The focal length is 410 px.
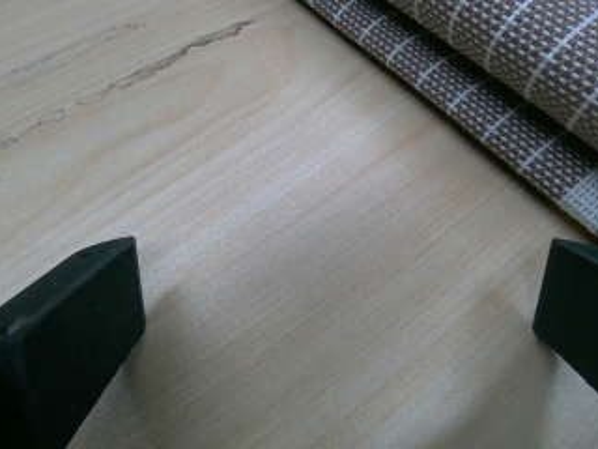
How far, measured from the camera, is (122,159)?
11.8 centimetres

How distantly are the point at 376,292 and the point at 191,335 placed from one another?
0.150 feet

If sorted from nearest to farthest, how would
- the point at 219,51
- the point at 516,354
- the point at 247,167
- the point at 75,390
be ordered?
the point at 75,390 < the point at 516,354 < the point at 247,167 < the point at 219,51

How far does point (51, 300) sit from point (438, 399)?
7.9 cm

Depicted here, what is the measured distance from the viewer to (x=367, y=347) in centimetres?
9.4

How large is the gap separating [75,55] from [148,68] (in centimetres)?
2.7

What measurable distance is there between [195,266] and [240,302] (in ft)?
0.050

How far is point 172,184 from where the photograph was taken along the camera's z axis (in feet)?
0.376

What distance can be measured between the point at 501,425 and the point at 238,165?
91 mm

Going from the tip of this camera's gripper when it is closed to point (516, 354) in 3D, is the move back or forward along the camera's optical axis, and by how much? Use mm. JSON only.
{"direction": "back", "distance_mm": 20}

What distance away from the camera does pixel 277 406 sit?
3.51 inches

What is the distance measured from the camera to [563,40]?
0.093 metres

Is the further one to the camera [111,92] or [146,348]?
[111,92]

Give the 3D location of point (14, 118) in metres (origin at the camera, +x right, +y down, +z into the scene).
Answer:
(-0.088, -0.033, 0.126)

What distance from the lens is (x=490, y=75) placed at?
0.114m

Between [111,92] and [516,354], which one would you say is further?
[111,92]

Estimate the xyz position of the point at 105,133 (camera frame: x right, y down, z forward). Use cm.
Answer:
(-5.8, -2.7, 12.3)

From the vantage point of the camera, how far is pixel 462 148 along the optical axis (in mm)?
118

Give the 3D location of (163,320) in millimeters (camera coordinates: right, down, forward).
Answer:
(-33, 23, 98)

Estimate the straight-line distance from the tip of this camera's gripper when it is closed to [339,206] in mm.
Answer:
13

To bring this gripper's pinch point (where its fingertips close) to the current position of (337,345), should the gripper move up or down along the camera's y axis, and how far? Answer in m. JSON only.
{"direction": "down", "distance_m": 0.021}

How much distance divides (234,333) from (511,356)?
0.212 ft

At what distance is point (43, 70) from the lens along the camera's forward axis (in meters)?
0.135

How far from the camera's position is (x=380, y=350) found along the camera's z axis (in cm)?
9.4

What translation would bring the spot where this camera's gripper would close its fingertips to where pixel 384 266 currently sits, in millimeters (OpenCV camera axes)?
(11, 3, -10)

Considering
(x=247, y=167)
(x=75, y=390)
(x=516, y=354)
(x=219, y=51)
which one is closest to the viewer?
(x=75, y=390)

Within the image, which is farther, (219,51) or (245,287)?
(219,51)
